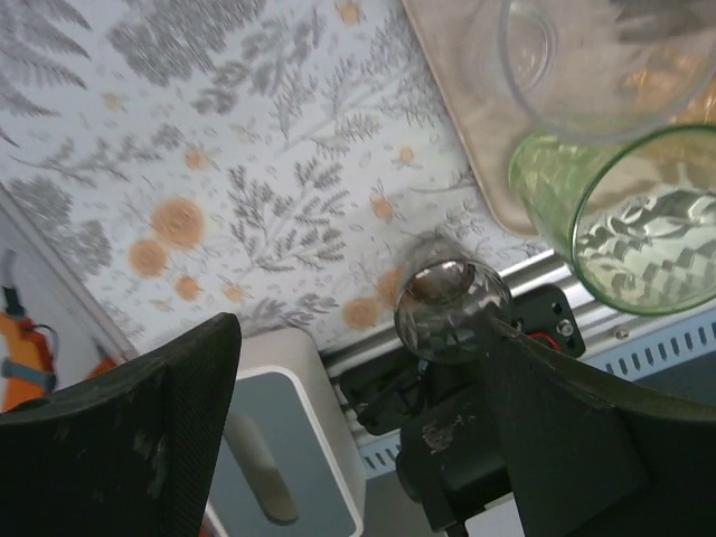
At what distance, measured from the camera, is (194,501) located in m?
0.11

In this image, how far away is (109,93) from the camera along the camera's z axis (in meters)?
0.30

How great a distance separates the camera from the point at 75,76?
29.9cm

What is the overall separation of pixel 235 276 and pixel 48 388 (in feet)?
0.63

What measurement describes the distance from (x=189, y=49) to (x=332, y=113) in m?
0.10

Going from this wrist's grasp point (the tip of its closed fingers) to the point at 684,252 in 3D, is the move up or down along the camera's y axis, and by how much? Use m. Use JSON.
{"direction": "up", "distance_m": 0.027}

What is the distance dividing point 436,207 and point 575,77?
4.83 inches

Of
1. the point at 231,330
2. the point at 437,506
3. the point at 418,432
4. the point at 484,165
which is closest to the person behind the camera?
the point at 231,330

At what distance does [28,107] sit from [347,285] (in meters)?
0.26

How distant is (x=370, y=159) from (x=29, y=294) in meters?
0.33

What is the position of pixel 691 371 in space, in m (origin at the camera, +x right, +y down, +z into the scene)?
(0.288, 0.087, 0.369)

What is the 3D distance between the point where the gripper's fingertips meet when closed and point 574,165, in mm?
126

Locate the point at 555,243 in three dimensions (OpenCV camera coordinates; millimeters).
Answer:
(95, -12, 205)

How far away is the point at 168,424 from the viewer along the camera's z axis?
0.309ft

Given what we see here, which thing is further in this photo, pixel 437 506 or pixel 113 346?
pixel 113 346

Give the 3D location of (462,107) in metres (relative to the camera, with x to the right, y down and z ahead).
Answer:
(0.074, -0.109, 0.295)

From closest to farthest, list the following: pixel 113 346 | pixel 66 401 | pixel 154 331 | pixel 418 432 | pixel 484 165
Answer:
pixel 66 401 → pixel 418 432 → pixel 484 165 → pixel 154 331 → pixel 113 346

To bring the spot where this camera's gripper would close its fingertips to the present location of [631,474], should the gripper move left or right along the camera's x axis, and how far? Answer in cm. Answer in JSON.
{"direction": "right", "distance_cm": 4.1}

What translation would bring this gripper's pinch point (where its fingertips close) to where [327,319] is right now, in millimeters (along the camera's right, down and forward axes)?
(-23, 23, 215)

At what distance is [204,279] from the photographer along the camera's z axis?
1.161ft

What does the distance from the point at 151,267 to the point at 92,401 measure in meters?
0.30

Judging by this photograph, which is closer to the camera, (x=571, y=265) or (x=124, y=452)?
(x=124, y=452)

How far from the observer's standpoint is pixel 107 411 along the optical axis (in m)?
0.07

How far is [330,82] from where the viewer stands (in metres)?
0.29

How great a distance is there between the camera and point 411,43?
0.932 ft

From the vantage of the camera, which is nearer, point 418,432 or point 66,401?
point 66,401

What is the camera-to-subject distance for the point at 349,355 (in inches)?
14.90
